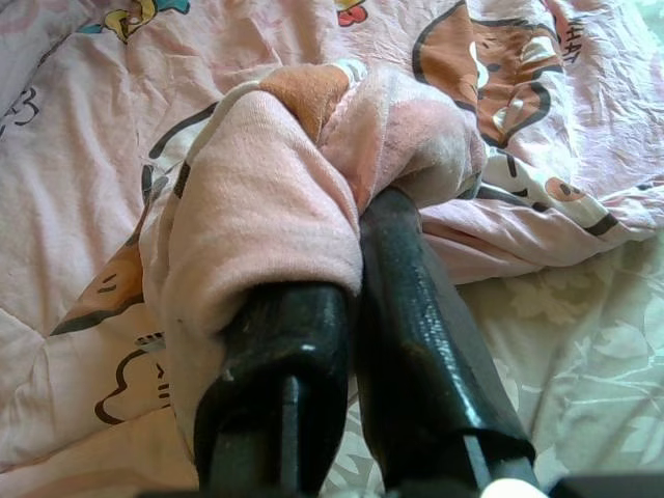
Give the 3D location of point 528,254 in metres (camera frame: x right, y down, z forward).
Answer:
(0.163, 0.008, 0.333)

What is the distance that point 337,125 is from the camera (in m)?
0.08

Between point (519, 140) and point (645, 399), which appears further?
point (519, 140)

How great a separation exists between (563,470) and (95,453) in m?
0.32

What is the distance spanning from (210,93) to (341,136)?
0.40 m

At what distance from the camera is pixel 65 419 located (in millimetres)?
253

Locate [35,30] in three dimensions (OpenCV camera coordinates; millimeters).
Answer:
(-321, -236, 454)

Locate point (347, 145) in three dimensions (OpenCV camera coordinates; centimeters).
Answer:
(0.4, -1.9, 8.1)

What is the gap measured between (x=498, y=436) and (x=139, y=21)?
0.55 metres

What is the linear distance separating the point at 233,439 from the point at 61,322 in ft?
0.96

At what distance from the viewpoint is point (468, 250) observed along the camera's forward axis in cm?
32.3

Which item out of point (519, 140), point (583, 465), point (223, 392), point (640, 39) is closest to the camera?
point (223, 392)

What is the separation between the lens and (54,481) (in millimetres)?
243

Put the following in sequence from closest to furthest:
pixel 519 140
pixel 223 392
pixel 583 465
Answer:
pixel 223 392
pixel 583 465
pixel 519 140

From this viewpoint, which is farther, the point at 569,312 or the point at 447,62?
the point at 447,62

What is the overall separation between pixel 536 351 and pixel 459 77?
298 mm

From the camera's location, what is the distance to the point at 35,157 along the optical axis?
1.275 ft

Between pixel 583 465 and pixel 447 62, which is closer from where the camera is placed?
pixel 583 465

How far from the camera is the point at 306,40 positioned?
472 mm

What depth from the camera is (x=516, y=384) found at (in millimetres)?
323

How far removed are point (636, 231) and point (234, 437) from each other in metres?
0.38

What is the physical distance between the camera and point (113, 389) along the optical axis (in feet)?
0.87

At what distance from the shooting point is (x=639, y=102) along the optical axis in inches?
17.22
